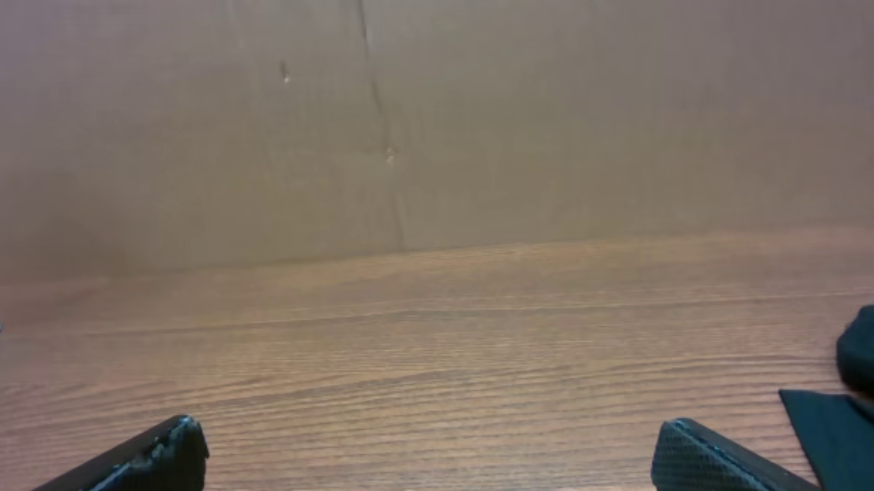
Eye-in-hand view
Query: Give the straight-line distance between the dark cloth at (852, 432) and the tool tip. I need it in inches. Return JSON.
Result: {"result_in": 13.4}
